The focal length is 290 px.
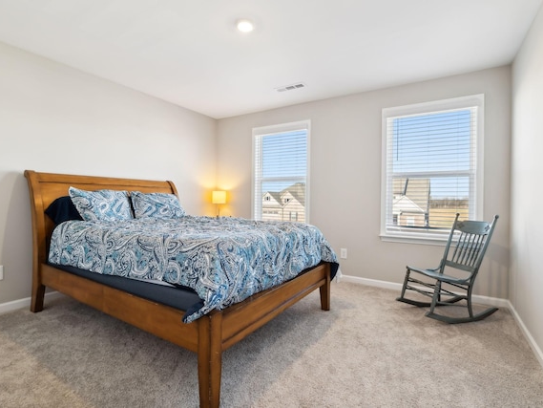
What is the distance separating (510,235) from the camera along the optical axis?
280 cm

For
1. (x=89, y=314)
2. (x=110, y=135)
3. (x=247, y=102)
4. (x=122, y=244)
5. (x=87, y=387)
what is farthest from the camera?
(x=247, y=102)

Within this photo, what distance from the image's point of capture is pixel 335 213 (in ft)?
12.4

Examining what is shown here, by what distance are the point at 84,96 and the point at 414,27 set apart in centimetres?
325

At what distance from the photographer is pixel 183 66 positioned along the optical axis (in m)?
2.94

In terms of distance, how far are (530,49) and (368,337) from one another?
2549 mm

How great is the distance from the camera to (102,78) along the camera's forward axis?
3250mm

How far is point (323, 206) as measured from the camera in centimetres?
387

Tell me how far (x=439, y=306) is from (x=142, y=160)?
3.77 m

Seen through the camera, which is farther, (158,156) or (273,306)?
(158,156)

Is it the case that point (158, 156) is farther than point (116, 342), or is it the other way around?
point (158, 156)

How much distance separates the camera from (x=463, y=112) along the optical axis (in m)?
3.07

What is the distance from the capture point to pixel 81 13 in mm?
2128

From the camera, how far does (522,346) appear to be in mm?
2051

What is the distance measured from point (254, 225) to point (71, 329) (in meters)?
1.64

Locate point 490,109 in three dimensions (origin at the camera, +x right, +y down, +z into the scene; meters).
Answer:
(2.19, -0.95, 2.90)

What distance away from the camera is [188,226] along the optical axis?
2459mm

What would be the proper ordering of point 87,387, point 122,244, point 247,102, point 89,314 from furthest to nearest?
point 247,102 > point 89,314 > point 122,244 > point 87,387

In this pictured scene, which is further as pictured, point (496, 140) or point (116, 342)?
point (496, 140)

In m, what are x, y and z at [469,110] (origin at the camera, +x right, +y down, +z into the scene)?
(2.08, -0.98, 3.03)

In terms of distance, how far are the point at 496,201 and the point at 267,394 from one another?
2.84 meters

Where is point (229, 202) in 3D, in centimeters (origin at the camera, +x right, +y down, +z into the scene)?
(-70, -3, 475)

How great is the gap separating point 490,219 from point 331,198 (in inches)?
66.8
